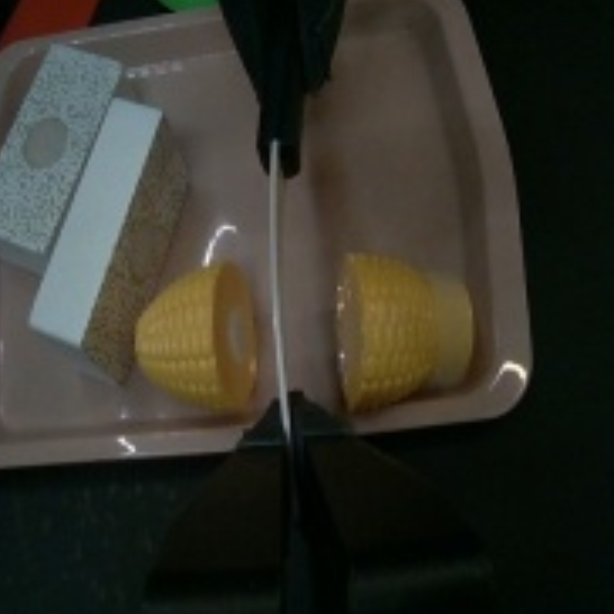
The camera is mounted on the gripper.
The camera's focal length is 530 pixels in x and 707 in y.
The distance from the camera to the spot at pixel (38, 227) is 19.9 centimetres.
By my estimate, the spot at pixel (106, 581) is 18.4 centimetres from the camera.
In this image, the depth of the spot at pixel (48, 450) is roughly 18.9 centimetres.
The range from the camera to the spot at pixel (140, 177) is 19.2 centimetres.
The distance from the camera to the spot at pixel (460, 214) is 21.6 centimetres.
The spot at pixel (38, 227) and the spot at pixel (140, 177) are 4.4 centimetres apart.
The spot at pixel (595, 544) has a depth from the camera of 18.2 centimetres.
